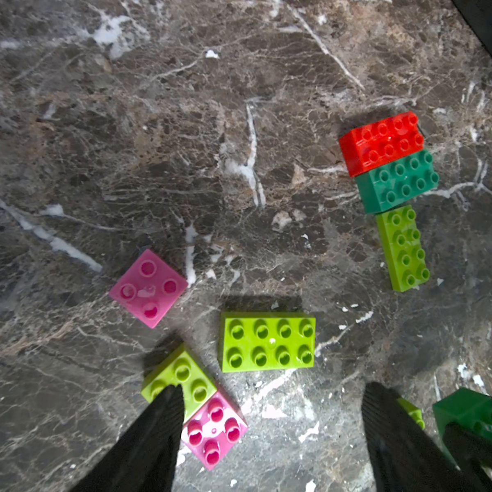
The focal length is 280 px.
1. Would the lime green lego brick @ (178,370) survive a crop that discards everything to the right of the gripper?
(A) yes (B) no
A
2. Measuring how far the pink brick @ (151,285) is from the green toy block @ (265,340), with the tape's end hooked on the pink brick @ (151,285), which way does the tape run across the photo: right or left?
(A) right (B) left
A
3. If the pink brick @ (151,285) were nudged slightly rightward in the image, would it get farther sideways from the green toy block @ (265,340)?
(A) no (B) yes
A
